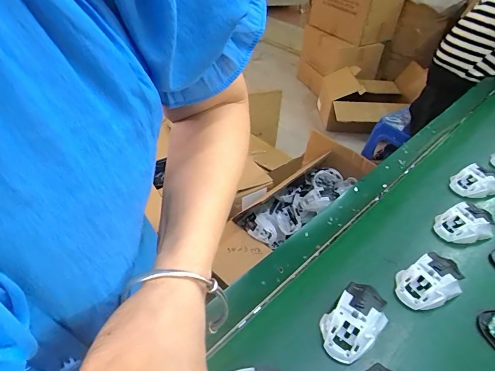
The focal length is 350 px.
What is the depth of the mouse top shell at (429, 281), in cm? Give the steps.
Endpoints: (399, 299), (456, 264)
Real span ≈ 9.8 cm
Apparent span = √((456 − 399)² + (299 − 264)²) = 67 px
Depth = focal length × real span / apparent span = 350 × 9.8 / 67 = 51.2 cm
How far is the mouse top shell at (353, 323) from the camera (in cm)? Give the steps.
Endpoints: (378, 293), (327, 355)
Real span ≈ 10.5 cm
Apparent span = √((378 − 327)² + (355 − 293)²) = 80 px
Depth = focal length × real span / apparent span = 350 × 10.5 / 80 = 45.9 cm
